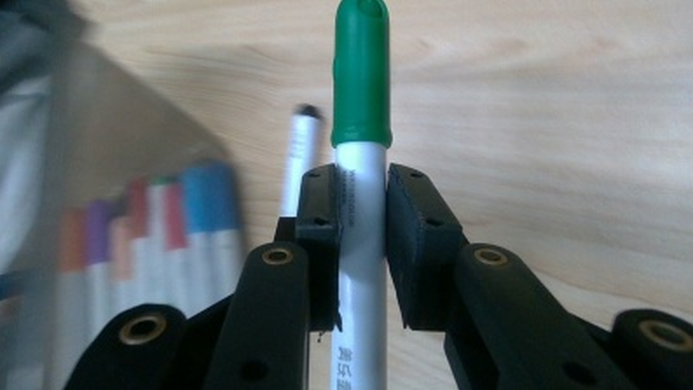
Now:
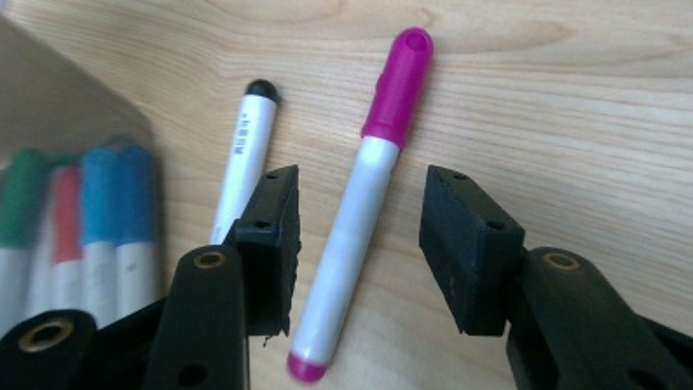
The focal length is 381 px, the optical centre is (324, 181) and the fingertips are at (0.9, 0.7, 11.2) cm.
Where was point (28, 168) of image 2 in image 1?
[142, 185]
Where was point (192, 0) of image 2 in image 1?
[248, 54]
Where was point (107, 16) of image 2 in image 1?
[184, 73]
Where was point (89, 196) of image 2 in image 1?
[188, 201]
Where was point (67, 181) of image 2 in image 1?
[170, 192]
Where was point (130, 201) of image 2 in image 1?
[219, 202]
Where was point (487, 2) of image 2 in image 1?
[465, 29]
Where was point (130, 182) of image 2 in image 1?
[216, 188]
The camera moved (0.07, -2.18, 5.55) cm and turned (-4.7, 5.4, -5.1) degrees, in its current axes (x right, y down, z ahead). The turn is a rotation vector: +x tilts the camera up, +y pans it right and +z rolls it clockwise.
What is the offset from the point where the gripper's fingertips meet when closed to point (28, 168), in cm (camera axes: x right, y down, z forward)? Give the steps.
In image 1: (142, 185)
Lens distortion: small
Corrected for the turn = (142, 185) rotated by (4.7, -5.4, 5.1) degrees = (97, 134)
Shift in x = 97 − 28 = 69 px
Pixels from centre = 97 − 324 = -227 px
Depth = (focal length × move right − pixels from centre × move ahead) / shift = (381 × 0.07 − (-227) × 5.55) / 69 = (26.67 − (-1259.85)) / 69 = 1286.52 / 69 = 18.6 cm
Right of the camera ≈ -14.6 cm
Down from the camera ≈ -0.6 cm
From the fingertips = (right, down, depth) − fingertips = (-14.6, -0.6, 18.6) − (0.9, 0.7, 11.2) = (-15.5, -1.3, 7.4) cm
Would closing now pinch that exact spot? no
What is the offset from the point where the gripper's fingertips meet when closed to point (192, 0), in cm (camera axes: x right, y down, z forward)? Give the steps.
In image 1: (248, 54)
Lens distortion: small
Corrected for the turn = (248, 54) rotated by (4.7, -5.4, 5.1) degrees = (221, 6)
Shift in x = 221 − 192 = 29 px
Pixels from centre = 221 − 324 = -103 px
Depth = (focal length × move right − pixels from centre × move ahead) / shift = (381 × 0.07 − (-103) × 5.55) / 29 = (26.67 − (-571.65)) / 29 = 598.32 / 29 = 20.6 cm
Right of the camera = (x − centre x) × depth / focal length = (192 − 324) × 20.6 / 381 = -7.1 cm
Down from the camera = (y − centre y) × depth / focal length = (0 − 181) × 20.6 / 381 = -9.8 cm
From the fingertips = (right, down, depth) − fingertips = (-7.1, -9.8, 20.6) − (0.9, 0.7, 11.2) = (-8.0, -10.5, 9.4) cm
Would closing now pinch that exact spot? no
